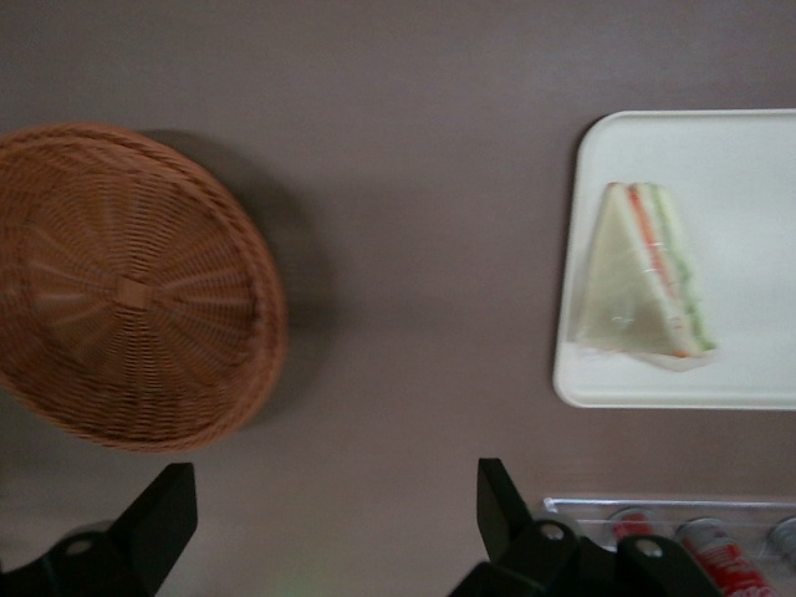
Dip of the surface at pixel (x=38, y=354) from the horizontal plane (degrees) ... 53°
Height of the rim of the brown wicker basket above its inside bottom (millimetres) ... 44 mm
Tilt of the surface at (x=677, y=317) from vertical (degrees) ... 56°
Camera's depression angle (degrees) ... 70°
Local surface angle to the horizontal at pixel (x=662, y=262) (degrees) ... 11°
